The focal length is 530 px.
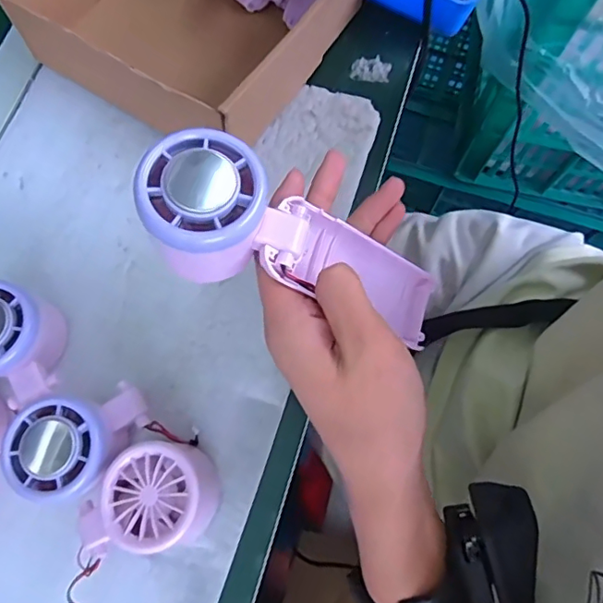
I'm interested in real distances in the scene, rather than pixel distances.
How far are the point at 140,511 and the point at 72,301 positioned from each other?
15.4 cm

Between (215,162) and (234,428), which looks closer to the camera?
(215,162)

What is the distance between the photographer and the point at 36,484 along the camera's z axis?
289 mm

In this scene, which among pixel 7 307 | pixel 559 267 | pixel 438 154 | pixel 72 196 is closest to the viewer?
pixel 7 307

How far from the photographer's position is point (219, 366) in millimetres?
357

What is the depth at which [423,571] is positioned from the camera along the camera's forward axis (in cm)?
25.6

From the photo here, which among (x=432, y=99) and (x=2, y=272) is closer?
(x=2, y=272)

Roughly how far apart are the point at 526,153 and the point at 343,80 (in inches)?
14.66

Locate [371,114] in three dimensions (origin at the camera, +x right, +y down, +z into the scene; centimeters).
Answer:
(5.4, -14.4, 40.0)

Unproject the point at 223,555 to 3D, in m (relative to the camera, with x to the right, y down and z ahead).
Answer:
(-0.048, 0.152, 0.333)

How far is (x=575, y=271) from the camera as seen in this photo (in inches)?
17.73

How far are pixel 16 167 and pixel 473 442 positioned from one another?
0.401 m

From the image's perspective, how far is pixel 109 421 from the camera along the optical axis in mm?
312

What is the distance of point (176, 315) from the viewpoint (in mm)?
364

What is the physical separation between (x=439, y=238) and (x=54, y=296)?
331mm

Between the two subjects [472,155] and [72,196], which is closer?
[72,196]

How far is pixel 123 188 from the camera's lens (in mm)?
389

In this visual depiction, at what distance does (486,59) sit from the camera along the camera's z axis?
53.6 centimetres

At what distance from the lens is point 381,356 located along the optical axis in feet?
0.760

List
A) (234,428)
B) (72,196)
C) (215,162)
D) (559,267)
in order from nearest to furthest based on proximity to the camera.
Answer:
(215,162) < (234,428) < (72,196) < (559,267)

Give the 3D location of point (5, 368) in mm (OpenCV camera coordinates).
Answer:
(-176, 39, 314)

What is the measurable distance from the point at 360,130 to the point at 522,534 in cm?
28.1

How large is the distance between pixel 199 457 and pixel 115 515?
6.0 cm
